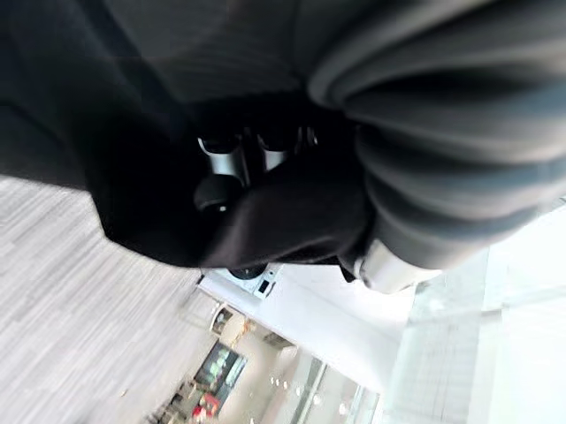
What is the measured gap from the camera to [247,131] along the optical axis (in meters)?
0.099

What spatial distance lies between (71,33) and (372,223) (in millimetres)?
97

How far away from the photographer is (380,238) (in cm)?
8.9

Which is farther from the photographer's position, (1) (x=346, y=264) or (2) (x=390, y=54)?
(1) (x=346, y=264)

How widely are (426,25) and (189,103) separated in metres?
0.069

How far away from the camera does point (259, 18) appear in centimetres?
6.4

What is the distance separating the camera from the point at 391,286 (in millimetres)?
104

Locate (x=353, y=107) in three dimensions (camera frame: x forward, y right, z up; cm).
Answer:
(6.6, 1.5, 2.8)

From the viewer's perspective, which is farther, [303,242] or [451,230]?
[303,242]

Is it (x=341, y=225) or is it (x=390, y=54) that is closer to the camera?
(x=390, y=54)

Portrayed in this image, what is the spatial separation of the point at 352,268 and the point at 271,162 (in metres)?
0.054

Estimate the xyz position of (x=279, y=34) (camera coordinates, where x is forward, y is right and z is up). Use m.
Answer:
(0.066, -0.003, 0.046)

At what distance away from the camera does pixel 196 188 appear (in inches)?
4.10

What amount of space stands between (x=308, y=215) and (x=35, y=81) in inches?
3.49

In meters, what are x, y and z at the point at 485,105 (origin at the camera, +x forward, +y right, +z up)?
(0.049, 0.036, 0.021)

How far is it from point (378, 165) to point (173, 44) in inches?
2.44

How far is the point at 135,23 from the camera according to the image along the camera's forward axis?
6.6cm

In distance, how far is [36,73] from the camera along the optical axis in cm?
7.4

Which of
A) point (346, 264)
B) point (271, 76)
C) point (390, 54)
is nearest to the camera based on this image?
point (390, 54)

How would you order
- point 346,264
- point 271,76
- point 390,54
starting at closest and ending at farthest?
point 390,54 < point 271,76 < point 346,264

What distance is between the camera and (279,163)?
0.319 feet

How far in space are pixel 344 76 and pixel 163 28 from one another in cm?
4.7

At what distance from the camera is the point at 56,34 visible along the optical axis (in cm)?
6.6
